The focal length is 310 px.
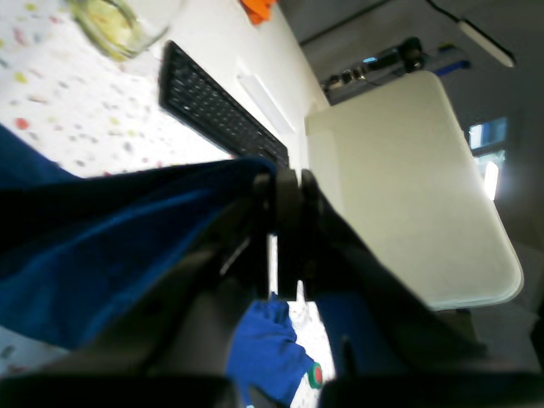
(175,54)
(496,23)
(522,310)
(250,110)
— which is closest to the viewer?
(175,54)

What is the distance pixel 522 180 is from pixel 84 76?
3749 millimetres

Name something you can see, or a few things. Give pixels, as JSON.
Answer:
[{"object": "cloth", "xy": [56, 238]}]

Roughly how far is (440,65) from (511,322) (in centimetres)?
378.0

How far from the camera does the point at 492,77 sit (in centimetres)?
242.6

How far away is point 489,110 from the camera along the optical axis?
8.569ft

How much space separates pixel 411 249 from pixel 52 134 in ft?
2.45

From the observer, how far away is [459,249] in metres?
0.70

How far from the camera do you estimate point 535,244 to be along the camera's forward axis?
10.881 feet

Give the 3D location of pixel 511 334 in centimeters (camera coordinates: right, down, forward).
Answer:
(300.7, 163.4, 371.4)

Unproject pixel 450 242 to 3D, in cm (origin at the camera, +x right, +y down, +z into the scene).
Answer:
(42.6, 9.2, 71.6)

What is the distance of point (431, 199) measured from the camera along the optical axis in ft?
2.56

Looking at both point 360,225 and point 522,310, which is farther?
point 522,310

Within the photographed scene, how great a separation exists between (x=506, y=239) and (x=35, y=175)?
0.84 meters

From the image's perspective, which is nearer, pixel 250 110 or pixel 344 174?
pixel 250 110

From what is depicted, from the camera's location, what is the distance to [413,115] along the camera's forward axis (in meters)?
0.91

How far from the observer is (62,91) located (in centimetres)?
35.4

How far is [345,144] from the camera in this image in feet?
3.30
